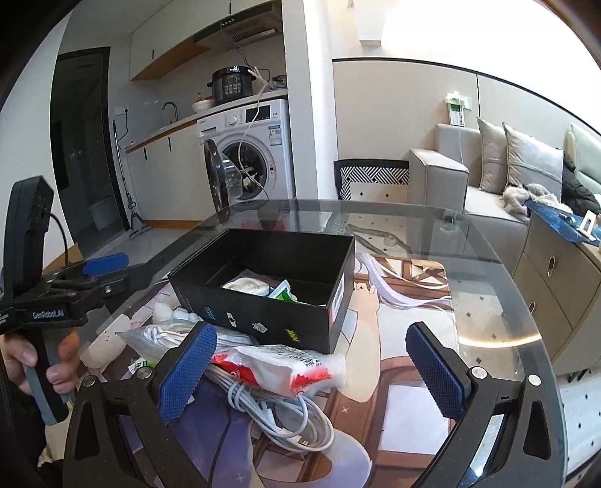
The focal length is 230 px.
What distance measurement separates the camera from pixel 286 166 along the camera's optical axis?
3.729ft

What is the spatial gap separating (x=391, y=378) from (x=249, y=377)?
0.123 m

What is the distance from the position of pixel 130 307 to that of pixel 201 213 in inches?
61.11

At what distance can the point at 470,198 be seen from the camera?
903mm

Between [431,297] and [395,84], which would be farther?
[395,84]

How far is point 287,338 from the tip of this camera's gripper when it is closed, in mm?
74

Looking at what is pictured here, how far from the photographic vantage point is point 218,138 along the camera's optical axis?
1123 millimetres

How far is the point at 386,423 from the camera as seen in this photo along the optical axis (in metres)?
0.140

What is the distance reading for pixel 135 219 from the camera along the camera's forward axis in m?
1.829

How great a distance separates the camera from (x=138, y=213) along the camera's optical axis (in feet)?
6.191

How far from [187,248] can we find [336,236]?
0.346 meters

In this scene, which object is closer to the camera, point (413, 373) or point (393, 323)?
point (413, 373)

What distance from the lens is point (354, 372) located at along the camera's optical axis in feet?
0.616

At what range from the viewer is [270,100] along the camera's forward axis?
3.277 ft

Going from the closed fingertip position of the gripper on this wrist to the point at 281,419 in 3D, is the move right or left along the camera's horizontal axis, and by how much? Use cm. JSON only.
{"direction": "left", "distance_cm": 2.4}

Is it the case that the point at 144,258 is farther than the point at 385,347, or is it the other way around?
the point at 144,258

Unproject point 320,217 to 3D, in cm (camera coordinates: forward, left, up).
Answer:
(57.1, -2.5, 10.7)

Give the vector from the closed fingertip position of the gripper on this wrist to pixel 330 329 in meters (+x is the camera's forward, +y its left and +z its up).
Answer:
(0.047, -0.014, -0.018)

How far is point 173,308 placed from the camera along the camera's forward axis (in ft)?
0.903

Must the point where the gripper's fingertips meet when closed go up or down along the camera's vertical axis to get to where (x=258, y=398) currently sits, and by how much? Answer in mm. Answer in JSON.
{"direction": "down", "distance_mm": 72}

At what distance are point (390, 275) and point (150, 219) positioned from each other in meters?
2.391

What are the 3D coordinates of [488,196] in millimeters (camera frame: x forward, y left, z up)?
(943, -961, 350)

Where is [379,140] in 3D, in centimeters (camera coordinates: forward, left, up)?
(139.1, -46.9, 82.5)

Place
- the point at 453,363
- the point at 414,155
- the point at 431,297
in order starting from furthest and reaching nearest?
the point at 414,155, the point at 431,297, the point at 453,363

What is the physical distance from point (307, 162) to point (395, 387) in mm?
1142

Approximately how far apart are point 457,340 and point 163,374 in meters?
0.251

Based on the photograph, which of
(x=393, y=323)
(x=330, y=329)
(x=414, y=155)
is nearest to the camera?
(x=330, y=329)
